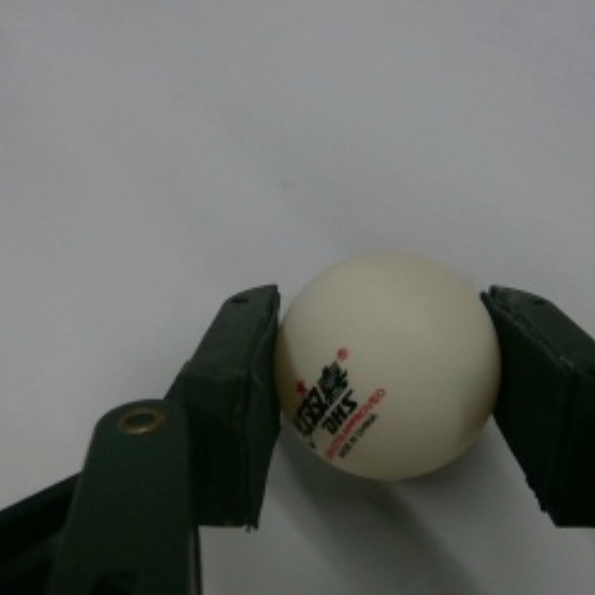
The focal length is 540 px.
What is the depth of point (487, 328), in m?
0.08
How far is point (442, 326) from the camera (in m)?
0.08
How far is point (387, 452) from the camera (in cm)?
7.6
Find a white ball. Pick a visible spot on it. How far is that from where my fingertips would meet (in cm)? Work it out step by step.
Where the fingertips would meet: pixel (381, 328), depth ~ 11.2 cm
White ball: pixel (387, 350), depth ~ 7.5 cm
Forward = object depth - fingertip depth = 7.5 - 11.2 = -3.7 cm
Right of the fingertips ~ -0.2 cm
Down from the fingertips ~ 0.1 cm
Straight-line distance = sqrt(forward**2 + right**2 + down**2) = sqrt((-3.7)**2 + (-0.2)**2 + 0.1**2) = 3.7 cm
